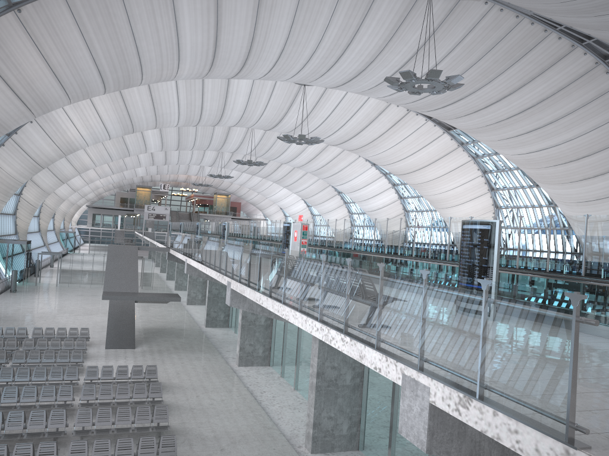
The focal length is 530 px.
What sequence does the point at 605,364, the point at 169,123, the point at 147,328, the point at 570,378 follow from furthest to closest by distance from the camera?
the point at 169,123
the point at 147,328
the point at 605,364
the point at 570,378

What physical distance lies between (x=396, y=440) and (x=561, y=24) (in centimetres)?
2579

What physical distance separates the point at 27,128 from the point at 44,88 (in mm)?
15689

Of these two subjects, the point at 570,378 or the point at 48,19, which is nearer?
the point at 570,378

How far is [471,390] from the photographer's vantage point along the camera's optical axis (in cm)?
469

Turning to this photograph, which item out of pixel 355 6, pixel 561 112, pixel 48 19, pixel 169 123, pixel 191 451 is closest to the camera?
pixel 191 451

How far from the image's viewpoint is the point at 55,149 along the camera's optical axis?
44083mm

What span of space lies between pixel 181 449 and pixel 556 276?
11.1 metres

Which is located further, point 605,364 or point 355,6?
point 355,6

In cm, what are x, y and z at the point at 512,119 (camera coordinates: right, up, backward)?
(1460, 767, -3706)

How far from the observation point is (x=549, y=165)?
40.4m

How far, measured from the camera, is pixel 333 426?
1577 cm

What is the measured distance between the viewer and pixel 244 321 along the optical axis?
25.1 meters

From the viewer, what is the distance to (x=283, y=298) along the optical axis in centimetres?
1002

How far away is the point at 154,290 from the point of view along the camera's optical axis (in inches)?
2035

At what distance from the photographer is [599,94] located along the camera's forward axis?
33750 mm

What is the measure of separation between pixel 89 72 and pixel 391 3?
16231 mm

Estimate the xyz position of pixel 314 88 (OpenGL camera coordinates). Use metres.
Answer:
(0.85, 12.12, -45.82)

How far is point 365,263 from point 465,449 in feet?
8.11

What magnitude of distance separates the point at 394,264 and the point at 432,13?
1654cm

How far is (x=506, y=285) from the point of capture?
4369 mm

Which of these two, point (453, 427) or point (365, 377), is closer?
point (453, 427)

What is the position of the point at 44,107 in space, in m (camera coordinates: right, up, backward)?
(-14.22, 6.61, -28.82)
